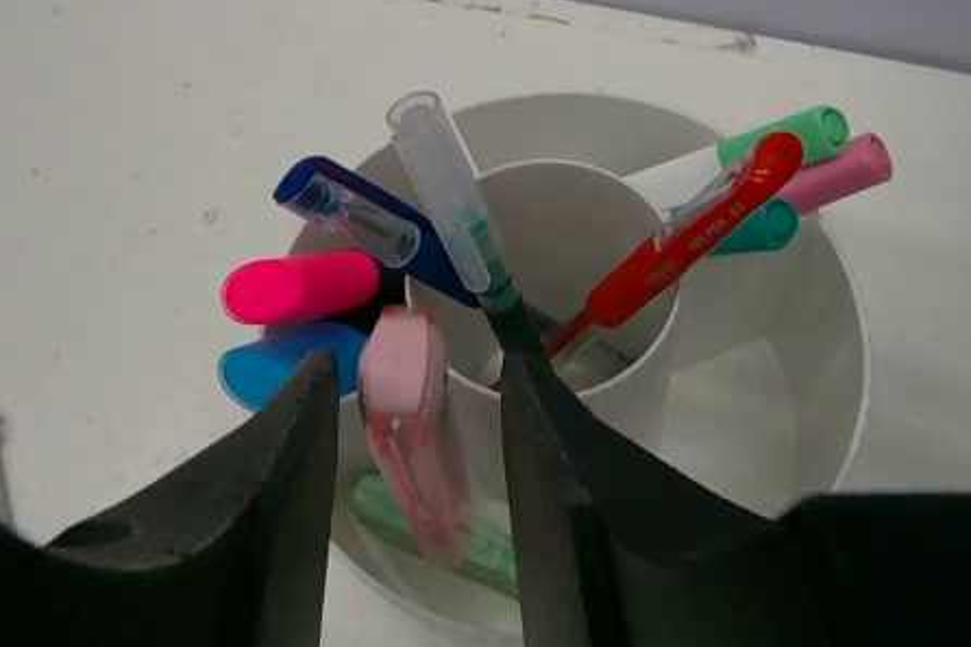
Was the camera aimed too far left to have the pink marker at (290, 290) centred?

No

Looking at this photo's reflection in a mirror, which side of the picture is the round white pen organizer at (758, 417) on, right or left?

Left

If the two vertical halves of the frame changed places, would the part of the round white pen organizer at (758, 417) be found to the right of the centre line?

No

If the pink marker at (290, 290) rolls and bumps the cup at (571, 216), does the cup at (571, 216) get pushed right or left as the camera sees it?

Right

